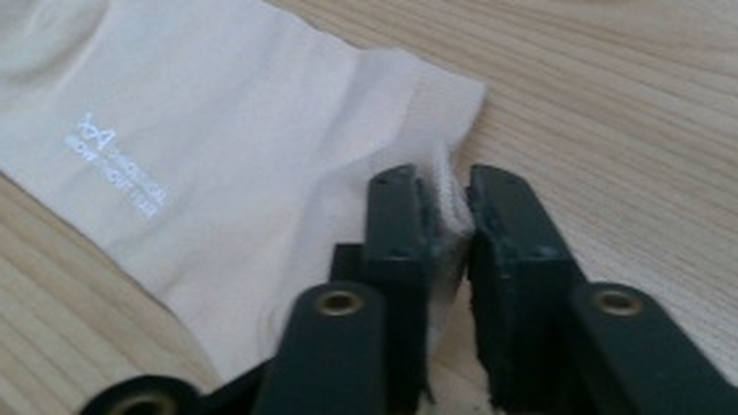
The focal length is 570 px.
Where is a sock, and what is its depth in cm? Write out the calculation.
Location: (187, 119)
Edge pixels: (140, 279), (264, 4)
Size in pixels = √((264 - 140)² + (279 - 4)²) = 302 px
True size ≈ 8.6 cm
Depth = focal length · true size / size in pixels = 570 · 8.6 / 302 = 16.2 cm
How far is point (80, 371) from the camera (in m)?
0.13
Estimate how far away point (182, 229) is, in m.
0.14
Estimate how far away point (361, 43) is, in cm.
16.1
